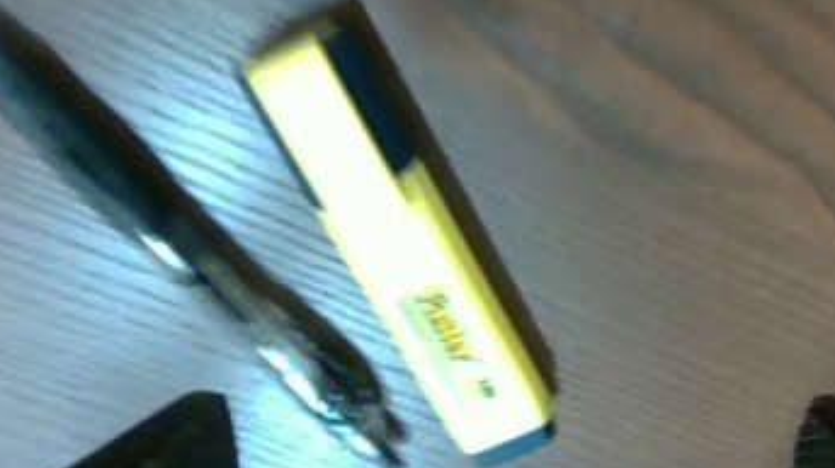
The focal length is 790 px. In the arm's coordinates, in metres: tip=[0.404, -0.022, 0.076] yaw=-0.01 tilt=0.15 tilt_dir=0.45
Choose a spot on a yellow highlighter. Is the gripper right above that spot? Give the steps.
Yellow highlighter: pixel (343, 122)
Where the gripper would land: (452, 157)
Gap right in the picture ≈ -0.022 m
Gap up in the picture ≈ 0.014 m
Picture right, in the arm's axes = (cos(yaw), sin(yaw)) = (cos(-0.01), sin(-0.01)) = (1.000, -0.010)
Picture up, in the arm's axes = (-sin(yaw), cos(yaw)) = (0.010, 1.000)
Move = gap right · picture right + gap up · picture up = -0.022 · (1.000, -0.010) + 0.014 · (0.010, 1.000) = (-0.022, 0.014) m
Goal = tip + move = (0.404, -0.022) + (-0.022, 0.014) = (0.382, -0.008) m
Length of the move = √((-0.022)² + 0.014²) = 0.026 m
Lined up (within 0.02 m)? 0.026 ≥ 0.02, so no
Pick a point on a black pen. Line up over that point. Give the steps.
Black pen: pixel (47, 100)
Where the gripper would land: (452, 157)
Gap right in the picture ≈ -0.081 m
Gap up in the picture ≈ 0.017 m
Picture right, in the arm's axes = (cos(yaw), sin(yaw)) = (cos(-0.01), sin(-0.01)) = (1.000, -0.010)
Picture up, in the arm's axes = (-sin(yaw), cos(yaw)) = (0.010, 1.000)
Move = gap right · picture right + gap up · picture up = -0.081 · (1.000, -0.010) + 0.017 · (0.010, 1.000) = (-0.081, 0.018) m
Goal = tip + move = (0.404, -0.022) + (-0.081, 0.018) = (0.323, -0.004) m
Length of the move = √((-0.081)² + 0.018²) = 0.083 m
Already lined up (within 0.02 m)? 0.083 ≥ 0.02, so no
